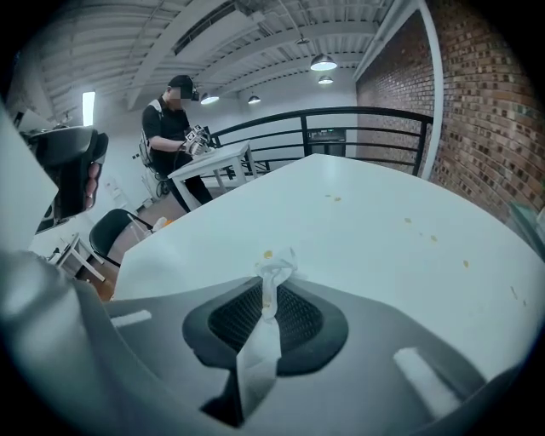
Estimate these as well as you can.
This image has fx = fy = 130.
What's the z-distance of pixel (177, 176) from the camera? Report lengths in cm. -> 82.6
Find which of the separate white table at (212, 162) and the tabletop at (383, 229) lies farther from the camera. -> separate white table
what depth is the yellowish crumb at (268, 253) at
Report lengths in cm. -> 13.5
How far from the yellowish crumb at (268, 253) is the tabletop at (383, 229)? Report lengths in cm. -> 13.8
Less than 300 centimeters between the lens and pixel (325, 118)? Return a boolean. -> false
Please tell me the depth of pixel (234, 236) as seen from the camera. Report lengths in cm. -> 16.7
